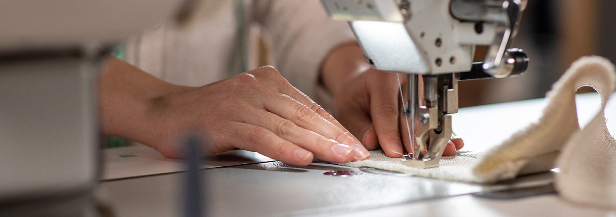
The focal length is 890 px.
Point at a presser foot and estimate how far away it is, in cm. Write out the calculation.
Position in the image: (431, 148)
Endpoints: (411, 166), (451, 116)
Span in pixels = √((451 - 411)² + (166 - 116)²) = 64 px
Physical span ≈ 3.6 cm
Distance = focal length · physical span / span in pixels = 890 · 3.6 / 64 = 50.1 cm
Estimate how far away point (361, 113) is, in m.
0.631
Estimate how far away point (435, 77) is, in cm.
49.7
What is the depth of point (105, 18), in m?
0.380
